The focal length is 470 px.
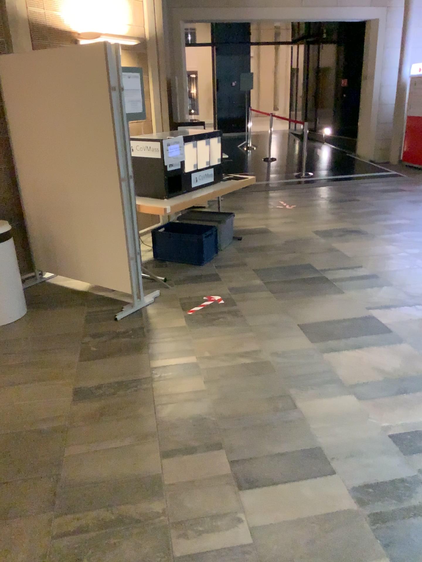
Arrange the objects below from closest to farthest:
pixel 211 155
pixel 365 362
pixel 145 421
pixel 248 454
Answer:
1. pixel 248 454
2. pixel 145 421
3. pixel 365 362
4. pixel 211 155

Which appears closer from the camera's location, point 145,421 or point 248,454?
point 248,454

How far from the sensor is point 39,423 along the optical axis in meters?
2.44

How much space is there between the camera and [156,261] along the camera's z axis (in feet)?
15.8

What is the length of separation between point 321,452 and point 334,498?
10.5 inches

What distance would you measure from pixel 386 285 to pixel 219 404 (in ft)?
7.09

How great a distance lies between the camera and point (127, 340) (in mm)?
3266

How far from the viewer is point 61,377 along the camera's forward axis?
2854 mm

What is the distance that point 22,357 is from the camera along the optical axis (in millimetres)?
3096

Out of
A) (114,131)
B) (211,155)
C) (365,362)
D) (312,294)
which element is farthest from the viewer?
(211,155)

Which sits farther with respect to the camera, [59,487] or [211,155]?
[211,155]

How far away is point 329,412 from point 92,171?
93.8 inches

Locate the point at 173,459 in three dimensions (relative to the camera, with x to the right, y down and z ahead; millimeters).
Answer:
(-169, 856, 2162)

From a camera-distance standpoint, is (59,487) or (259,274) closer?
(59,487)

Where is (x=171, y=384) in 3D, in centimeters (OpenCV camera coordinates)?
(-23, 65, 275)

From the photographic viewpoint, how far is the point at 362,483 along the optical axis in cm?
199

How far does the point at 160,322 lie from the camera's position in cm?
351

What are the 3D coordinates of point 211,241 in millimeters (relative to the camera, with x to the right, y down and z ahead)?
(10, -348, 4852)

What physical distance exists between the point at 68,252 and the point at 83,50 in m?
1.61

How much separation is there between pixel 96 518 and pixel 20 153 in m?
3.07

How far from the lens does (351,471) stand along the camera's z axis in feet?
6.72

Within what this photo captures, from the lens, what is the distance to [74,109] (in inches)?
134

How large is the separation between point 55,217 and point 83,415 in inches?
78.9
